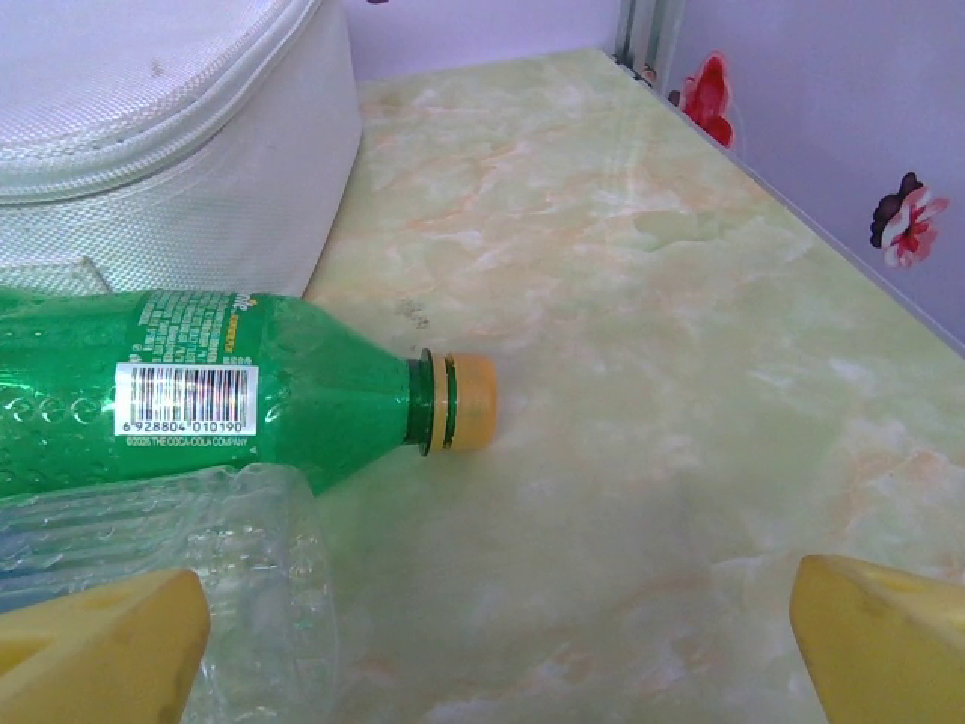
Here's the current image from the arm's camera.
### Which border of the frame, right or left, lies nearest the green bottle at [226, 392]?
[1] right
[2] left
[2]

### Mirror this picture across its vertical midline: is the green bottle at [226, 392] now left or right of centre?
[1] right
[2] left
[1]

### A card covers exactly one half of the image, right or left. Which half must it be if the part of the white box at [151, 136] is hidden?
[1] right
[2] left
[2]

